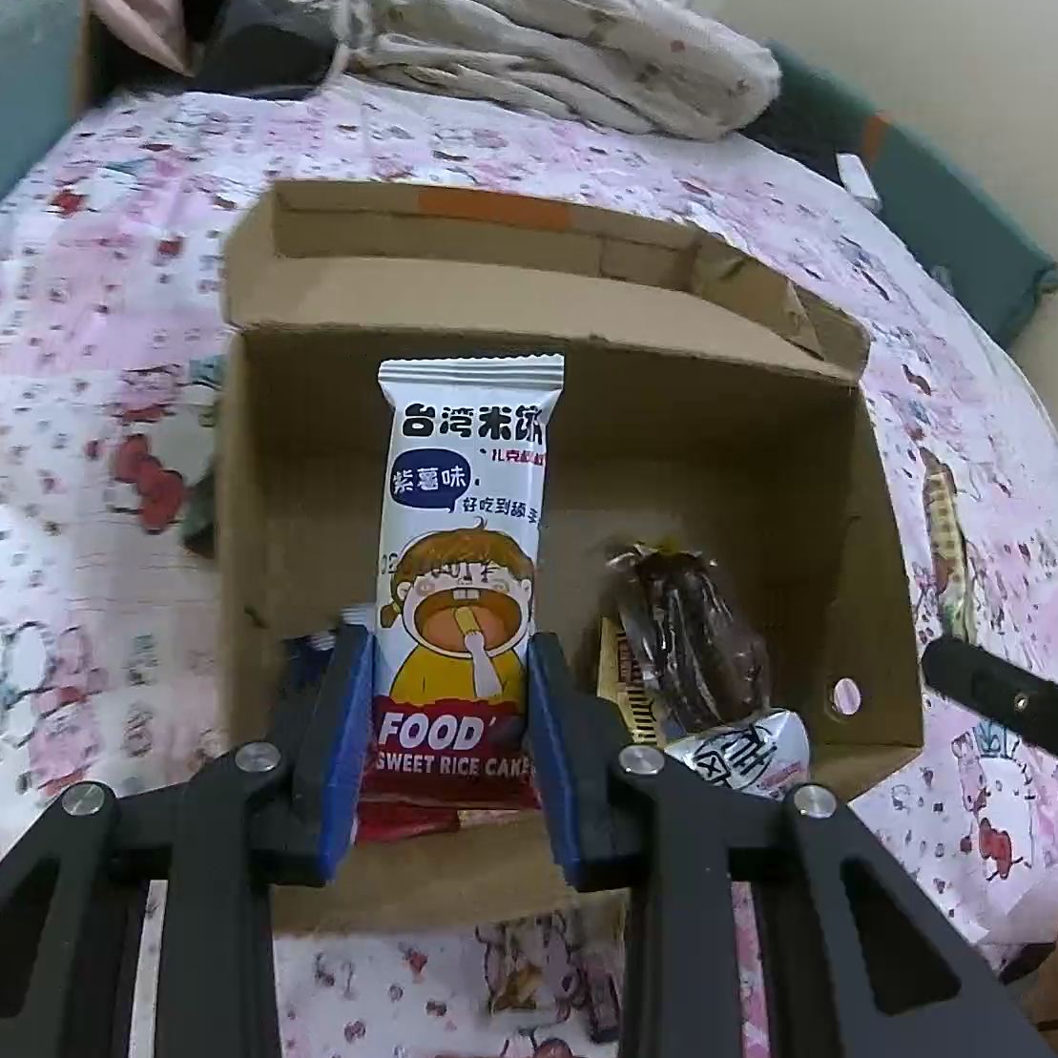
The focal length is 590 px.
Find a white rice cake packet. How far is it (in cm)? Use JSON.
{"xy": [467, 547], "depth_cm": 12.0}
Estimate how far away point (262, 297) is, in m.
0.197
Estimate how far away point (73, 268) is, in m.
0.355
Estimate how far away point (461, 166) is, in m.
0.556
